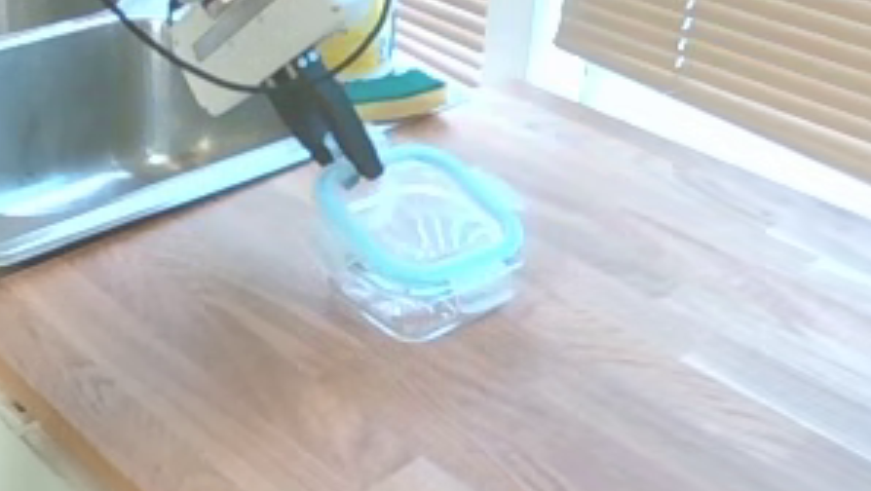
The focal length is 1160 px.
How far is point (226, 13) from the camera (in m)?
0.849
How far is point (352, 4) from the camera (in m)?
0.758
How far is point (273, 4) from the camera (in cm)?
80.5
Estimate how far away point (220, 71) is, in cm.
88.2
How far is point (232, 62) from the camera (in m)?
0.867
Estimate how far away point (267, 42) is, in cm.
82.7
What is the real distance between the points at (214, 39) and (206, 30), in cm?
1.0
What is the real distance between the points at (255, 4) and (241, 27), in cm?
2.6
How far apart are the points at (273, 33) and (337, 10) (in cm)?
7.1
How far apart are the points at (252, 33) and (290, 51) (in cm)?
3.7
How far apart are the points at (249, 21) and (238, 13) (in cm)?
1.4
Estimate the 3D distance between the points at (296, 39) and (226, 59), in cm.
8.4
